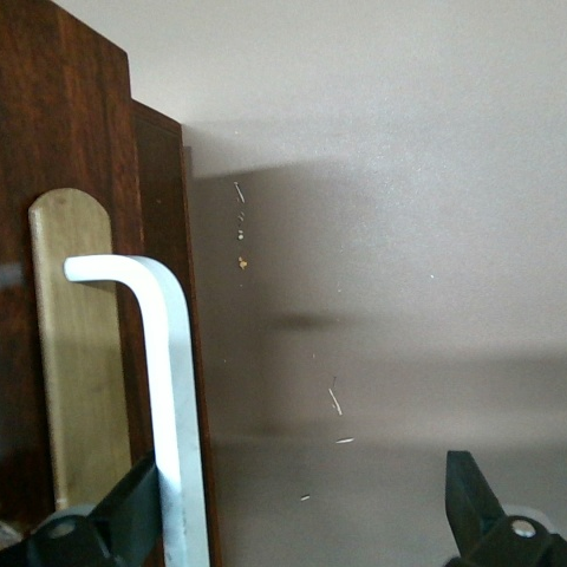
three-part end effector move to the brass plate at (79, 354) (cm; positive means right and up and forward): -7.4, 4.2, -1.4
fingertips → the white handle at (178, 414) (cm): 5.5
